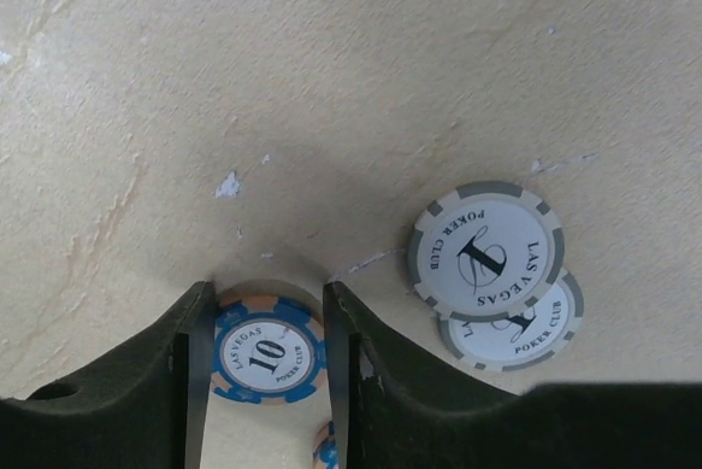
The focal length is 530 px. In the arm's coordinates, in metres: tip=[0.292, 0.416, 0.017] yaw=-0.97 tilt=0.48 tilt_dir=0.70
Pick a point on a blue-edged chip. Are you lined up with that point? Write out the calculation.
Blue-edged chip: pixel (270, 343)
Going straight down, the gripper lands at: (268, 290)
Gap right in the image ~ 0.000 m
Gap up in the image ~ -0.016 m
Image right, in the arm's axes = (cos(yaw), sin(yaw)) = (cos(-0.97), sin(-0.97)) = (0.565, -0.825)
Image up, in the arm's axes = (-sin(yaw), cos(yaw)) = (0.825, 0.565)
Move = gap right * image right + gap up * image up = 0.000 * (0.565, -0.825) + (-0.016) * (0.825, 0.565) = (-0.013, -0.009) m
Goal = tip + move = (0.292, 0.416) + (-0.013, -0.009) = (0.279, 0.407) m
Length of the move = sqrt((-0.013)**2 + (-0.009)**2) = 0.016 m
Lined up (within 0.02 m)? 0.016 < 0.02, so yes
